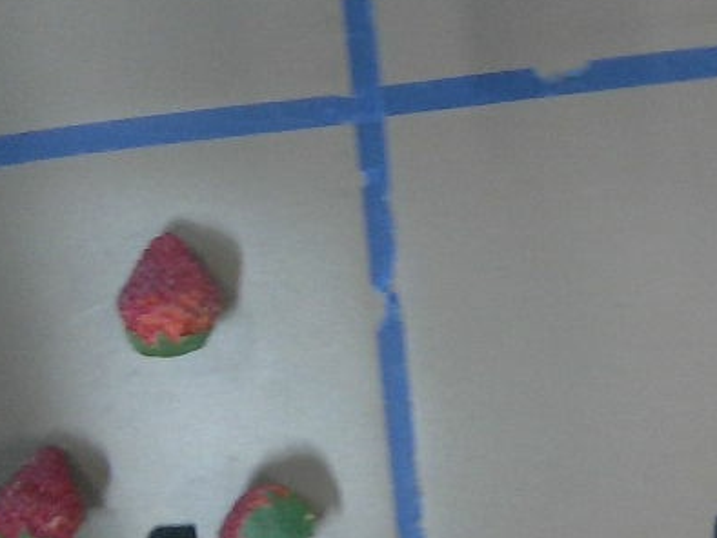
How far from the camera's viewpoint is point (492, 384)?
289mm

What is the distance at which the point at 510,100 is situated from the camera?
0.267 m

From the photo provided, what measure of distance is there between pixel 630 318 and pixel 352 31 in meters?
0.131

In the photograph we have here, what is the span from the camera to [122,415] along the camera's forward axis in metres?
0.305

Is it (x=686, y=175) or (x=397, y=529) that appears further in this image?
(x=397, y=529)

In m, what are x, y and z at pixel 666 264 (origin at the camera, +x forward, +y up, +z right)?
(0.274, 0.001, 0.101)

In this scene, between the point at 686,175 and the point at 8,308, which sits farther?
the point at 8,308

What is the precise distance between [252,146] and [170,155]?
0.028m

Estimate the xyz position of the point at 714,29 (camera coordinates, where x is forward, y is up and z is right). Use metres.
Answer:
(0.256, 0.074, 0.110)

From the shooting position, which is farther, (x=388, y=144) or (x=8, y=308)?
(x=8, y=308)

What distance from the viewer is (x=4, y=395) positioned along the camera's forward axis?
30.8 centimetres

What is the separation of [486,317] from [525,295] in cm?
1.5

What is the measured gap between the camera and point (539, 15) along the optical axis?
26.0 cm

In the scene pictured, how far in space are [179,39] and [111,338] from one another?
0.106 meters

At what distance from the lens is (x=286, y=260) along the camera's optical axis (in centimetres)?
28.6

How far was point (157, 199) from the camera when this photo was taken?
285 mm

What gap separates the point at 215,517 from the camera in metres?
0.311

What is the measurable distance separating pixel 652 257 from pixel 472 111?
2.99 inches

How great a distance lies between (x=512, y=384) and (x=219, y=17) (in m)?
0.156

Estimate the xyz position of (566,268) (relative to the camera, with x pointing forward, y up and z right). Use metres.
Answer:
(0.278, 0.000, 0.069)

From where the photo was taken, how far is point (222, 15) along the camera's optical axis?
0.883 feet
